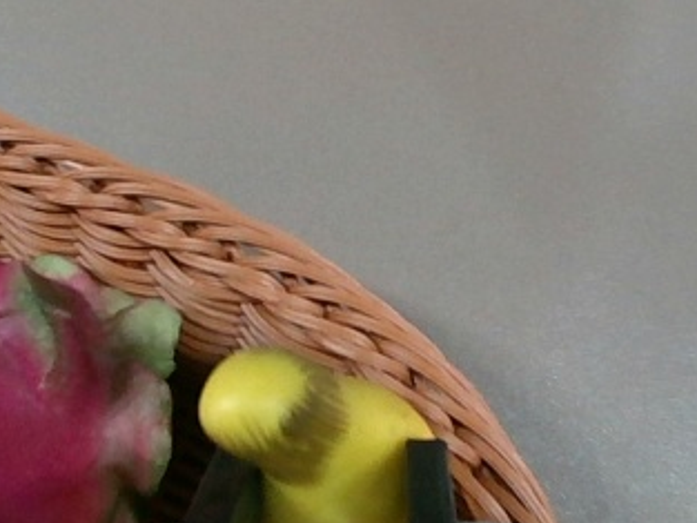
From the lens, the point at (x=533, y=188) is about 0.259 meters away.
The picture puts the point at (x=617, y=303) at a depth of 0.251 meters.
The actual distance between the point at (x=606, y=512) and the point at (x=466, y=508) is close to 0.084 meters.
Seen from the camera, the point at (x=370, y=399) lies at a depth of 0.157 meters.
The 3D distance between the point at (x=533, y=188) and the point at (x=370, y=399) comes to 0.124 meters.
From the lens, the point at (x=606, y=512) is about 0.241 meters away.
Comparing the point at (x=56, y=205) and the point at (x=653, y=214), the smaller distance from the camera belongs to the point at (x=56, y=205).
